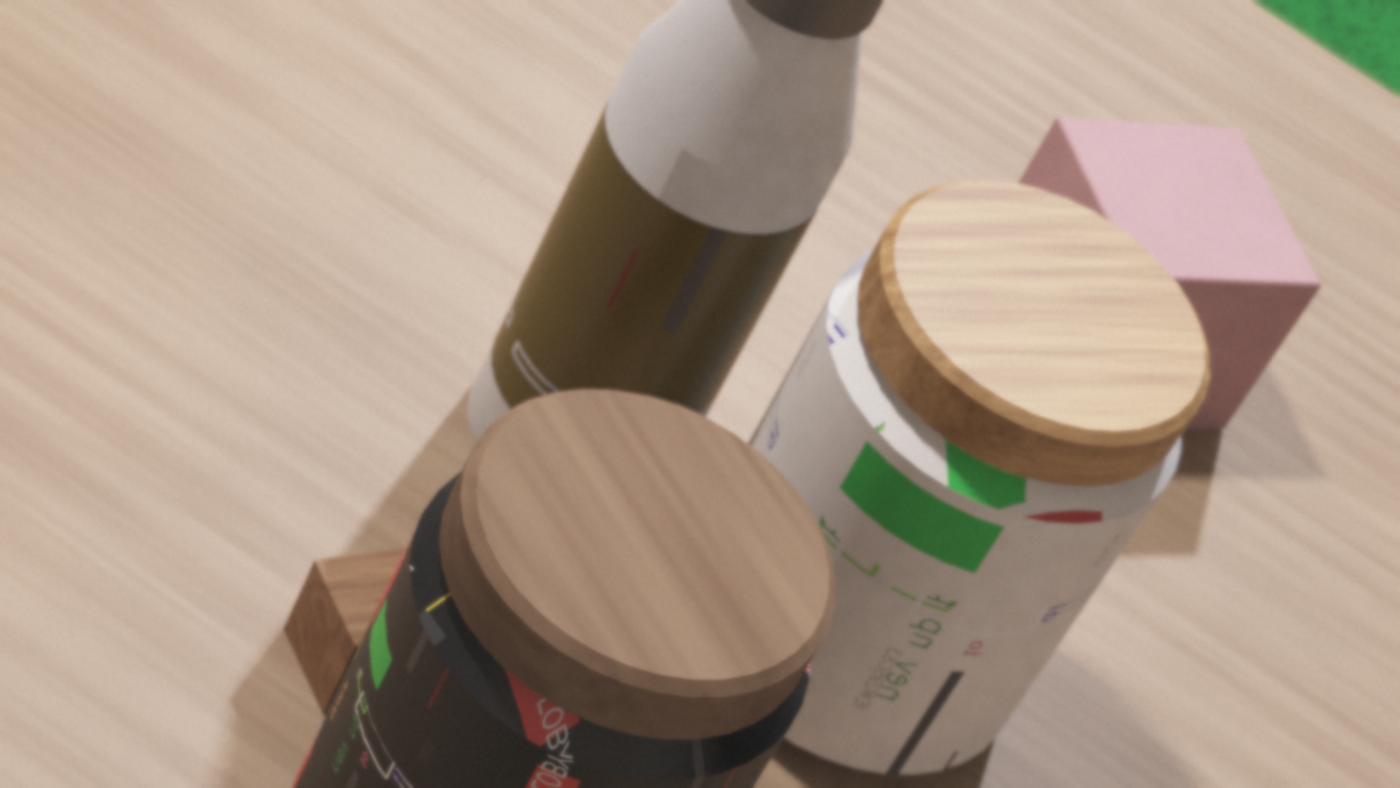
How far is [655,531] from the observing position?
0.615 m

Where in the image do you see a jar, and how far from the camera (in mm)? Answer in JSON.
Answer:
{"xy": [975, 457], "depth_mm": 676}

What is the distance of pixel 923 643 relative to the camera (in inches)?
27.64

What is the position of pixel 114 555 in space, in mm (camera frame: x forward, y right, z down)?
(704, -109, 30)

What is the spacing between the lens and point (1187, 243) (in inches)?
31.82

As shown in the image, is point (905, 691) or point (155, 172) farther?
point (155, 172)

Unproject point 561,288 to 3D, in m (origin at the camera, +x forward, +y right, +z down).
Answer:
(0.726, -0.027, -0.020)

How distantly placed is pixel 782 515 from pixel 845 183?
24.0cm

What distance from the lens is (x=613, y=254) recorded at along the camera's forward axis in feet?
2.337

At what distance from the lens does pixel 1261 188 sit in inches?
32.74

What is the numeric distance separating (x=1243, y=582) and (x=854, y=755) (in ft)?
0.422

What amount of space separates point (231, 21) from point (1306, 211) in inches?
10.57

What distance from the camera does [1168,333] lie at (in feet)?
2.285

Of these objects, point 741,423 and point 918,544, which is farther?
point 741,423

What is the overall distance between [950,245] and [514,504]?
0.396ft

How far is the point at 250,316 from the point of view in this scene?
760 mm

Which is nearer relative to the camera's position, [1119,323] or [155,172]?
[1119,323]

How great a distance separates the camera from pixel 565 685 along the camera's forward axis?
23.47 inches
